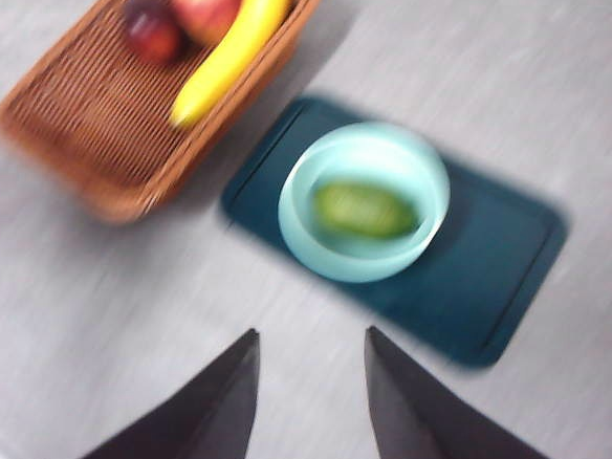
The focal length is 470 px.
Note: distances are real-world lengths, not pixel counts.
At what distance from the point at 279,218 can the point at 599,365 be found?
27.1 cm

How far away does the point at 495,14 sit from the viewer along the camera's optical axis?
1.535 ft

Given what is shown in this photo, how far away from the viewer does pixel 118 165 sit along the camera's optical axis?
1.488 ft

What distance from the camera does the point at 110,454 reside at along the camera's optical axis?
7.1cm

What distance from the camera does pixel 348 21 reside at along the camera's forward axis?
19.28 inches

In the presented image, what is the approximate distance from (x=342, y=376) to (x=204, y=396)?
0.29 m

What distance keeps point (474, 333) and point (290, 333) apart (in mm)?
143

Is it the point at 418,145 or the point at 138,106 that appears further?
the point at 138,106

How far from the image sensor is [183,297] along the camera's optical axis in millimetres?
407

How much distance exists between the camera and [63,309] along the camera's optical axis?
0.42 m

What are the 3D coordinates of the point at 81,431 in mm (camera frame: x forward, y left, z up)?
(378, 178, -160)

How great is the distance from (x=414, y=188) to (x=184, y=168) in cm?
18.6

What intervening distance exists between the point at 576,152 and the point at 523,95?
0.07 m

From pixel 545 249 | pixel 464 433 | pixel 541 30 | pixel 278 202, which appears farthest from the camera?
pixel 541 30

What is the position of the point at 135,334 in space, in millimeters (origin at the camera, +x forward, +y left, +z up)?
(401, 143, -89)

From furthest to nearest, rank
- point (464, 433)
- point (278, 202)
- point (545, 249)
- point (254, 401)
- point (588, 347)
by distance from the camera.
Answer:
point (278, 202), point (545, 249), point (588, 347), point (254, 401), point (464, 433)

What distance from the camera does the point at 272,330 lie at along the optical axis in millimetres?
387

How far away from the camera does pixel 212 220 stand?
430mm

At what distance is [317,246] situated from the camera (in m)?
0.35

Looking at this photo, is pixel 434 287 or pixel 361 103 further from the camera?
pixel 361 103

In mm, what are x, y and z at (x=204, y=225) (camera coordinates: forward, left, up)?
(429, 92, 3)

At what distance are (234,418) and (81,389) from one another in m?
0.35

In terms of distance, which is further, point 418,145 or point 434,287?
point 418,145
